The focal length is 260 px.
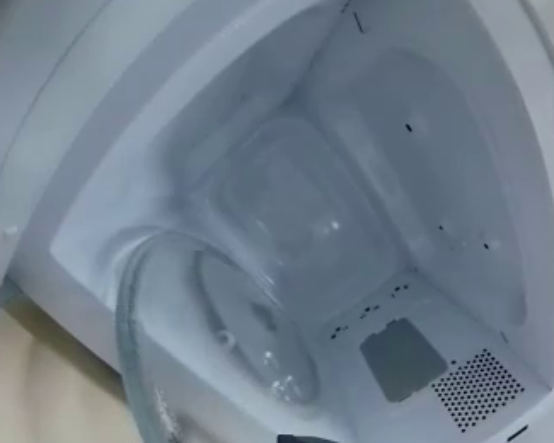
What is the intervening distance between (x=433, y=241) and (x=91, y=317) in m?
0.321

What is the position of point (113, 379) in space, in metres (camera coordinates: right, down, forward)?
(-0.085, 0.078, 0.099)

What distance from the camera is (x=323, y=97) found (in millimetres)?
265

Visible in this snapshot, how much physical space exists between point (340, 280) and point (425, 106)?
25.1 centimetres

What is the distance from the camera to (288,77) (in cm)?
23.7

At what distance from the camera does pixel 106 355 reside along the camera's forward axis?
85 mm

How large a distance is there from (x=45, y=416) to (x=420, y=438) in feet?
0.881

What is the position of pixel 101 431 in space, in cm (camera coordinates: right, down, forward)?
(-8.1, 9.4, 7.4)

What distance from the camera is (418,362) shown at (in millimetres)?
231

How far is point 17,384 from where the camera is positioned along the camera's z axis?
0.059 meters

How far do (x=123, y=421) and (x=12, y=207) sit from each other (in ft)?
0.372

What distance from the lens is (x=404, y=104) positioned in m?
0.190

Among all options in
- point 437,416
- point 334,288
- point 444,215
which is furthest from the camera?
point 334,288

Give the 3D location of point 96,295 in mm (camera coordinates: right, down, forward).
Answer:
(-69, 25, 81)

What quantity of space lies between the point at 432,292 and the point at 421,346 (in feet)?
0.276

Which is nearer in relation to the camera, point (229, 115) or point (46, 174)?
point (46, 174)

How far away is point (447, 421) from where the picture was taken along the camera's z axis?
0.159 m

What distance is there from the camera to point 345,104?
0.817ft

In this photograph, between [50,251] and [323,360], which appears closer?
[50,251]

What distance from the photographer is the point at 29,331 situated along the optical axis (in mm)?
79

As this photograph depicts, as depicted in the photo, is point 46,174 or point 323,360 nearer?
point 46,174

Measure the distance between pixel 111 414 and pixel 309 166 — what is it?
1.060 ft

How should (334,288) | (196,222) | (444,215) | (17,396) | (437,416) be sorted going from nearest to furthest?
(17,396) < (437,416) < (444,215) < (196,222) < (334,288)
